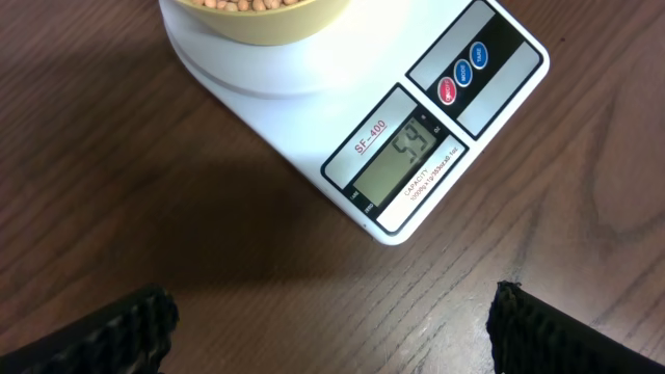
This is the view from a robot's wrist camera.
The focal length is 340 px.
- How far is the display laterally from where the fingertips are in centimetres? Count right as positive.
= 4.0
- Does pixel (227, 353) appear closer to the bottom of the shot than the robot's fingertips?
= yep
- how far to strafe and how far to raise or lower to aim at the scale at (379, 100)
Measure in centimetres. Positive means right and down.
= (2.5, -3.3)
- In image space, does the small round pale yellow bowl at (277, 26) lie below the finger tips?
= nope
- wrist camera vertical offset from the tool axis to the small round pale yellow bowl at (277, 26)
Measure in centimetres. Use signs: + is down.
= -7.0
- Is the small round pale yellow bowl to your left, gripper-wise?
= yep
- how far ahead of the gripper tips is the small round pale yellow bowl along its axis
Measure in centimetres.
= 8.9
